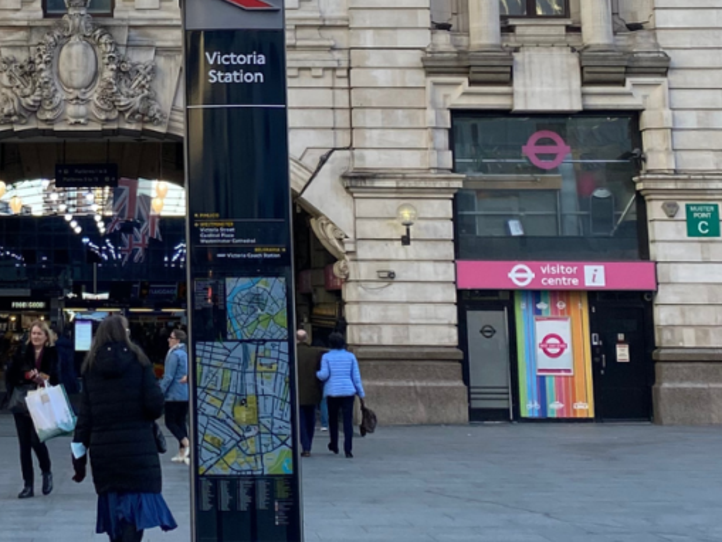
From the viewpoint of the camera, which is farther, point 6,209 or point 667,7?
point 6,209

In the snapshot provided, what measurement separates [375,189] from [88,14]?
629 cm

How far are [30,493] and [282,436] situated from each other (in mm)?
7338

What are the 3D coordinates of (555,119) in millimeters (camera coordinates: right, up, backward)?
(3744, 2938, -22931)

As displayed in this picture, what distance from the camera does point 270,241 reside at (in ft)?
19.4

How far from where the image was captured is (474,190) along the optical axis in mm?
22592

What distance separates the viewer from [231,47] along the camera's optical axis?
20.1ft

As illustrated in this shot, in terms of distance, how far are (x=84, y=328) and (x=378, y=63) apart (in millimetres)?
13677

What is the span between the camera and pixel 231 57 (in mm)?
6135

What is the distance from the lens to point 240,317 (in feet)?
19.4

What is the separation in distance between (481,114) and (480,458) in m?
8.14

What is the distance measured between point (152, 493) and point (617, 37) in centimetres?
1777

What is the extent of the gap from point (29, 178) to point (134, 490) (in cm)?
2046

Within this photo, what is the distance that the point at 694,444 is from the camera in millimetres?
19036

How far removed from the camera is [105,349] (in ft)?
25.6

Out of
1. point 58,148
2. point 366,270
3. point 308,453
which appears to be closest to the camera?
point 308,453

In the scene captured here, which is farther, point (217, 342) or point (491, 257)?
point (491, 257)

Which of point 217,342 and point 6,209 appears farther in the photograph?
point 6,209

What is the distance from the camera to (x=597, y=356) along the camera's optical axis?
22849 mm

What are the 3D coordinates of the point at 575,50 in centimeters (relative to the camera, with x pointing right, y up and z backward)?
(410, 425, -2273)

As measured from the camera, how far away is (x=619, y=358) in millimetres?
22888

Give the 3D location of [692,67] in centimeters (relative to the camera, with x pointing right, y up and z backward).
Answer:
(634, 392, -2292)

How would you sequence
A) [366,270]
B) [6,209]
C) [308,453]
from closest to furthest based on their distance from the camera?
1. [308,453]
2. [366,270]
3. [6,209]
